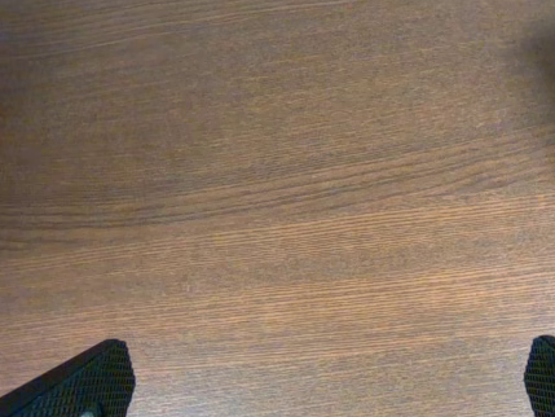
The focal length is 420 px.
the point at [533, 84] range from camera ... 0.289 m
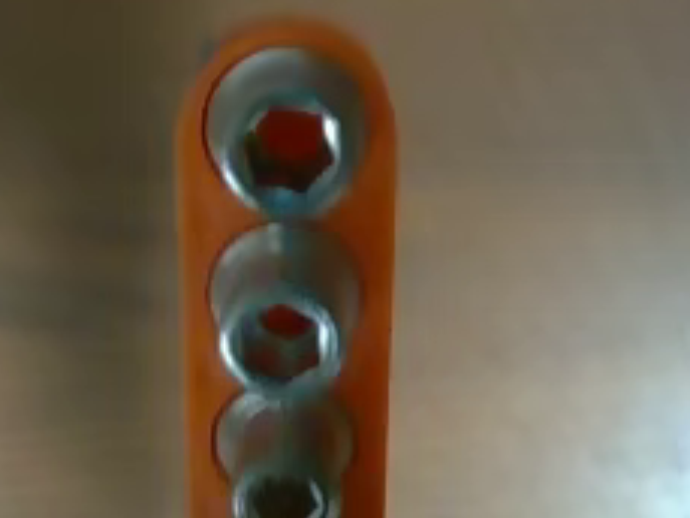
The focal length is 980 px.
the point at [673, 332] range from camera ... 0.145 m
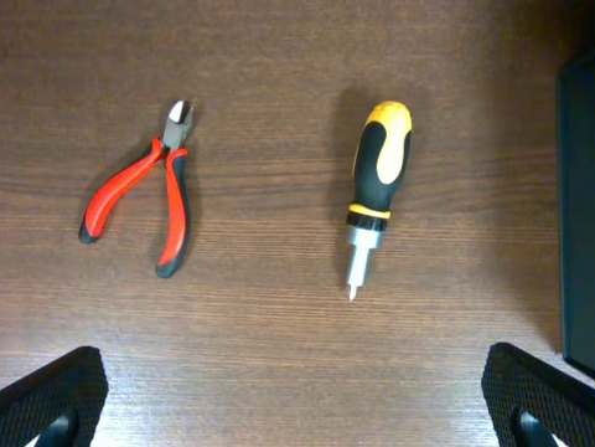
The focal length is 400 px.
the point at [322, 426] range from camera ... 0.261 m
